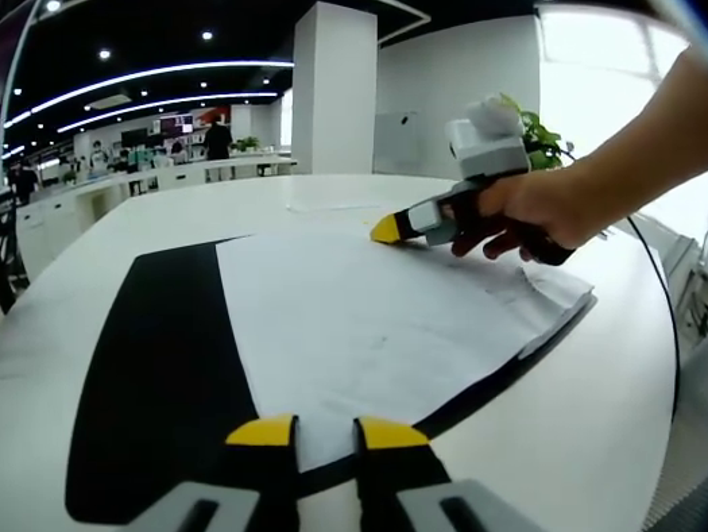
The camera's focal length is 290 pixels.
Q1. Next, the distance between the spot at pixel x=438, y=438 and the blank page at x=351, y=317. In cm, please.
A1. 10 cm

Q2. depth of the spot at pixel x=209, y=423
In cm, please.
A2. 11 cm

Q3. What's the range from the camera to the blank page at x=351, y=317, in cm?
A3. 19 cm

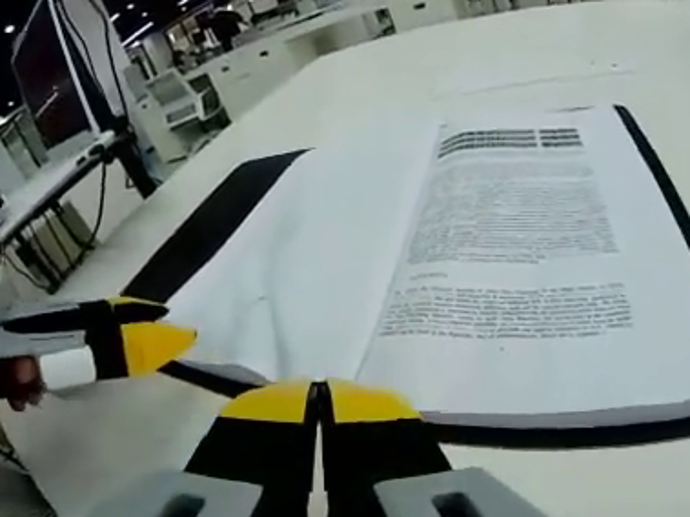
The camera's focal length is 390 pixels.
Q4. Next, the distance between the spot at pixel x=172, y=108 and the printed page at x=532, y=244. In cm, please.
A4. 344 cm

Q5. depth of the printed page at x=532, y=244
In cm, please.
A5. 20 cm

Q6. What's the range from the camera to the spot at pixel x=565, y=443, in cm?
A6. 13 cm

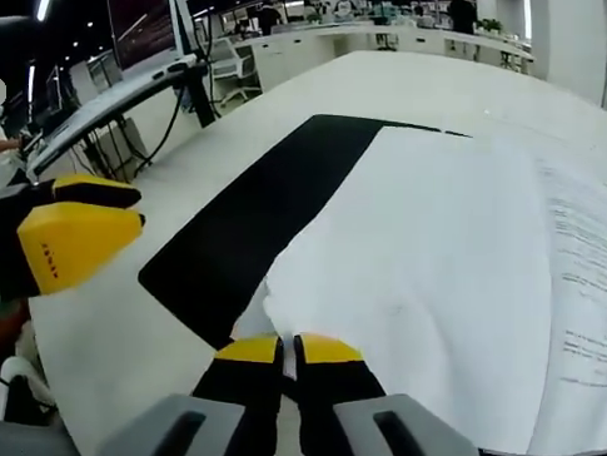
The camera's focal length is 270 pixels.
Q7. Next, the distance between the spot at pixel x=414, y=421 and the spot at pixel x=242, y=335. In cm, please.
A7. 11 cm

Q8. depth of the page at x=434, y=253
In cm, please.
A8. 16 cm

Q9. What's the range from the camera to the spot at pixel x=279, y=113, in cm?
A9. 40 cm

